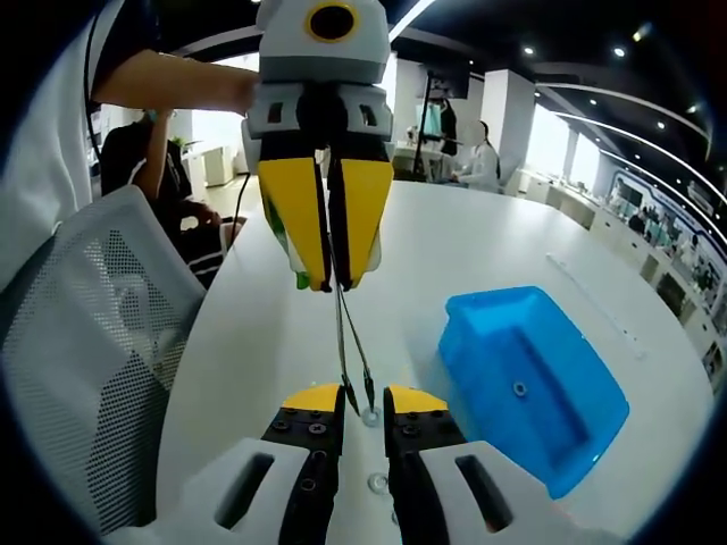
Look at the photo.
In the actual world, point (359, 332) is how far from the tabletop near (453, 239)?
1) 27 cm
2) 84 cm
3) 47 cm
1)
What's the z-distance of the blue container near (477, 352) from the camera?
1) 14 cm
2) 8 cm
1)
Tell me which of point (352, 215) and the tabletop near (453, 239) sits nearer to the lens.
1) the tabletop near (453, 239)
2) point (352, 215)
2)
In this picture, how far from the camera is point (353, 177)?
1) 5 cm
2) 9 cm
2)
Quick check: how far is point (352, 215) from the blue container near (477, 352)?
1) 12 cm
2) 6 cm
1)
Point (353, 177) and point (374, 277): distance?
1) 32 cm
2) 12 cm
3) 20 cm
3)
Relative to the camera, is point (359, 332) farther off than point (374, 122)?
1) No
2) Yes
2)
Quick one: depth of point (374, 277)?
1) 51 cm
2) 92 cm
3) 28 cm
3)
